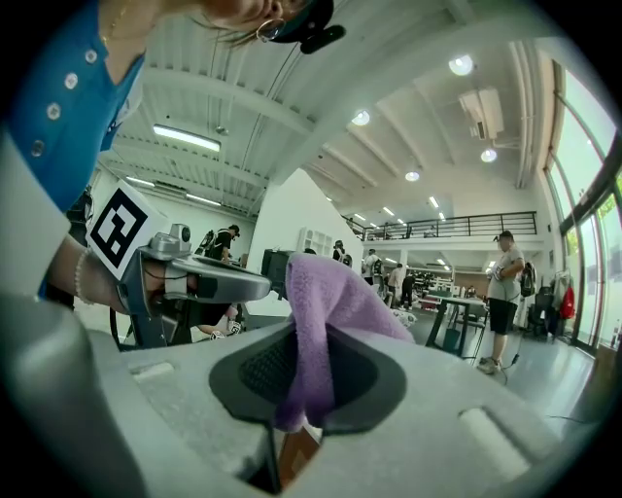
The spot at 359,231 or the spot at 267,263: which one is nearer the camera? The closer one is the spot at 267,263.
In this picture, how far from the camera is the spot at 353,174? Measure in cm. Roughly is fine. Depth: 708 cm.
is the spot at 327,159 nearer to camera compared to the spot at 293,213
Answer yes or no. No
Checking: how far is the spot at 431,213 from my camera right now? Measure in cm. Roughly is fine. About 619 cm.
